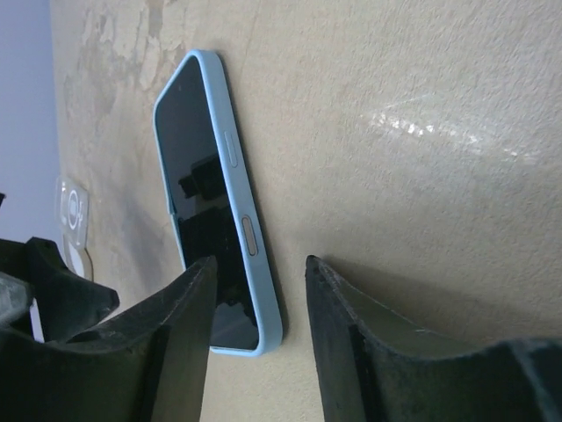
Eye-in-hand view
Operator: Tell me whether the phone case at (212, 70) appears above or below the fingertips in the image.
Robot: Above.
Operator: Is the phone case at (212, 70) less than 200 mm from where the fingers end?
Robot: Yes.
